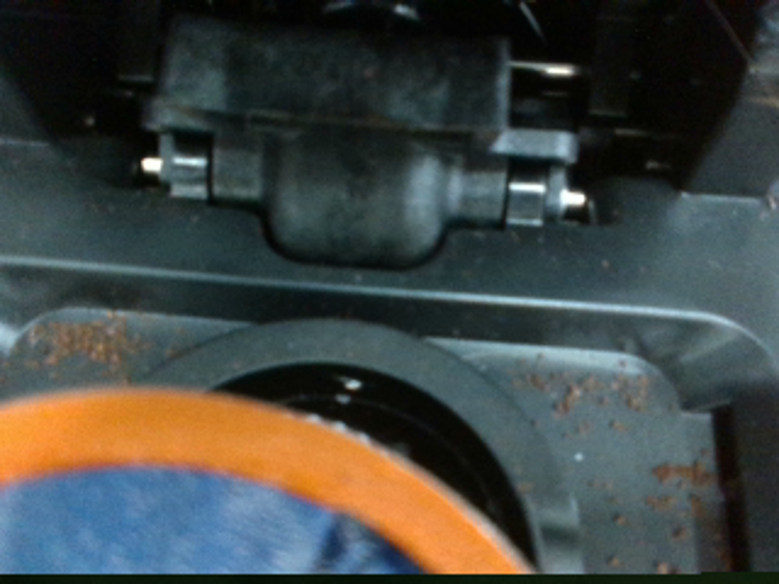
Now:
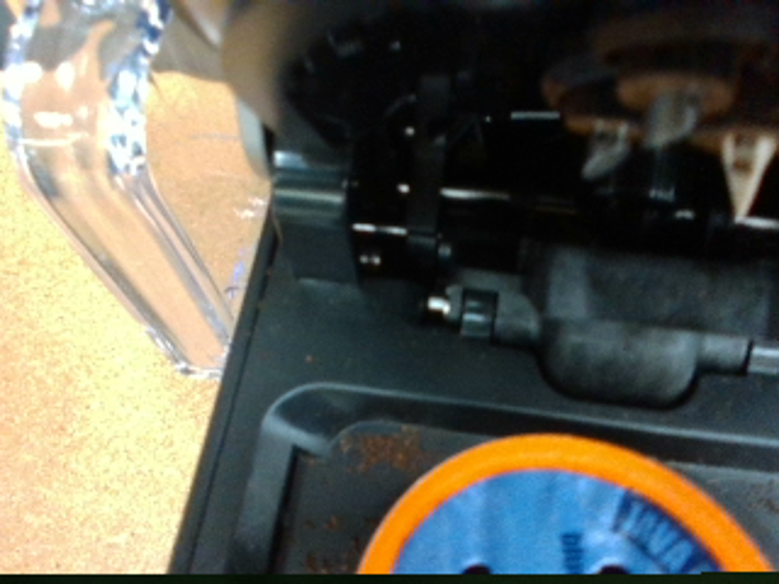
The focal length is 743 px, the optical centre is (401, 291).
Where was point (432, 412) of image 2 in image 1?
[134, 289]
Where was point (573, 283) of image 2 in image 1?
[205, 63]
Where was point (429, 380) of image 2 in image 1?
[124, 248]
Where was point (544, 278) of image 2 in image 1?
[168, 59]
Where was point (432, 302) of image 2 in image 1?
[147, 163]
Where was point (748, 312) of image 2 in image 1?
[425, 94]
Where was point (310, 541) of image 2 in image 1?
out of view
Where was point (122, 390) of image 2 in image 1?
out of view
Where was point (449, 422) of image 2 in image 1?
[160, 302]
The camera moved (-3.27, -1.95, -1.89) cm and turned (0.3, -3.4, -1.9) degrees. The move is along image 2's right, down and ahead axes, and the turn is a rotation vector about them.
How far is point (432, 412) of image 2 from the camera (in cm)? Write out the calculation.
Match in image 1: (134, 289)
Lens distortion: small
Without the rotation = (134, 289) rotated by (-0.3, 3.4, 1.9) degrees = (183, 285)
Shift in x = 183 - 432 = -249 px
Pixels from centre = 183 - 401 = -218 px
Depth = (focal length * move right - pixels from centre * move ahead) / shift = (743 * (-3.27) - (-218) * (-1.89)) / (-249) = (-2429.61 - 412.02) / (-249) = -2841.63 / (-249) = 11.4 cm
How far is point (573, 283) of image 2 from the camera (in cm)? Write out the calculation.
Match in image 1: (205, 63)
Lens distortion: small
Without the rotation = (205, 63) rotated by (-0.3, 3.4, 1.9) degrees = (259, 65)
Shift in x = 259 - 573 = -314 px
Pixels from centre = 259 - 401 = -142 px
Depth = (focal length * move right - pixels from centre * move ahead) / shift = (743 * (-3.27) - (-142) * (-1.89)) / (-314) = (-2429.61 - 268.38) / (-314) = -2697.99 / (-314) = 8.6 cm
